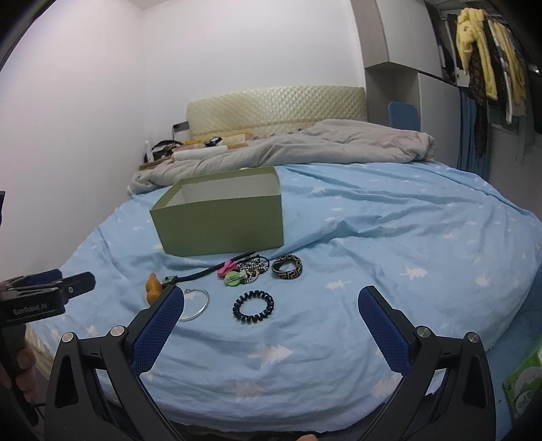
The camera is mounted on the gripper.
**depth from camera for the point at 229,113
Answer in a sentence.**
The depth of the point at 229,113 is 173.9 cm.

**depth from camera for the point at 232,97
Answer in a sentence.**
The depth of the point at 232,97 is 167.6 cm.

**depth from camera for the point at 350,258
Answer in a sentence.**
The depth of the point at 350,258 is 32.5 cm.

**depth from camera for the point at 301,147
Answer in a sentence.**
The depth of the point at 301,147 is 86.1 cm.

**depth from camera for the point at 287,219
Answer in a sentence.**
The depth of the point at 287,219 is 47.7 cm.

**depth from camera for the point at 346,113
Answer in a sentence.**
The depth of the point at 346,113 is 174.2 cm.

